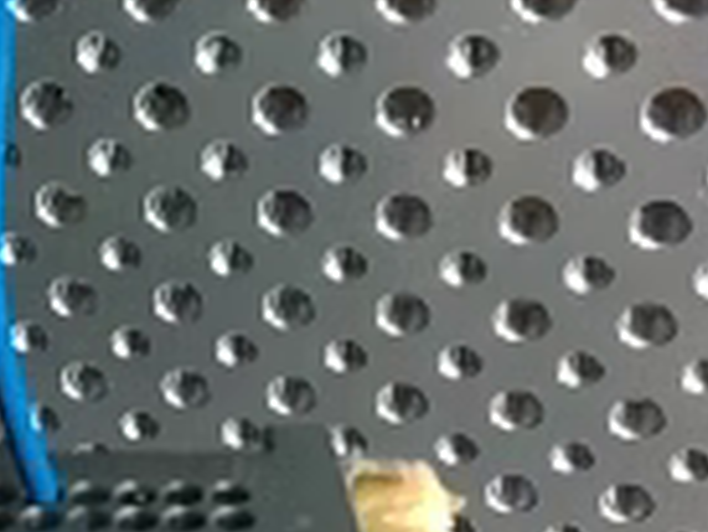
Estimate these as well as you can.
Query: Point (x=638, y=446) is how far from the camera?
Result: approx. 294mm
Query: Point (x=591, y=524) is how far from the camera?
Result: approx. 306mm
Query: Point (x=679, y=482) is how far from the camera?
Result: approx. 297mm
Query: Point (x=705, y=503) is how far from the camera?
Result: approx. 300mm
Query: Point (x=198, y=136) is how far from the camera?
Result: approx. 265mm
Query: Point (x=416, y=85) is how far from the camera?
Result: approx. 257mm
